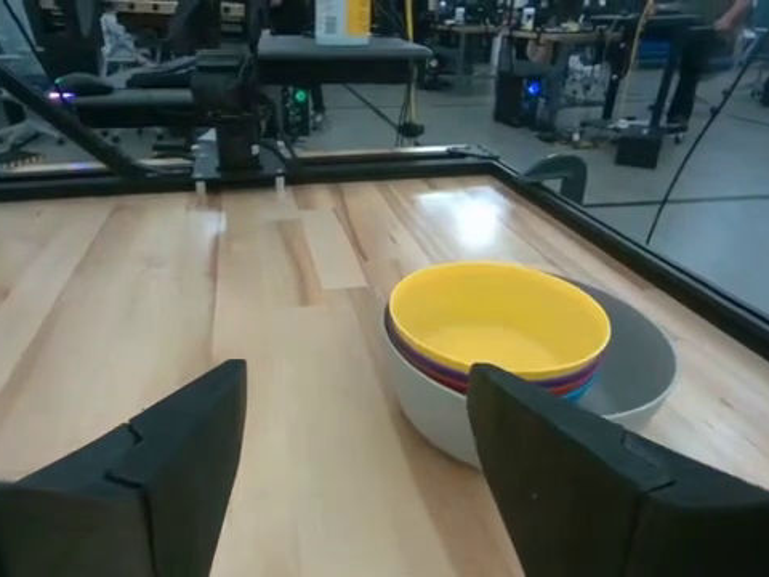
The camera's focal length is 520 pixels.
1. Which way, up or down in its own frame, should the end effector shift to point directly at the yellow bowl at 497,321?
Down
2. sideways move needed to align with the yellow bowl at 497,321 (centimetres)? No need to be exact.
Right by 10 centimetres
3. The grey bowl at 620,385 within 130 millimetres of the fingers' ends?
Nope
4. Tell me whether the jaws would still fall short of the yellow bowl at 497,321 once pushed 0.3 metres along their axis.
Nope
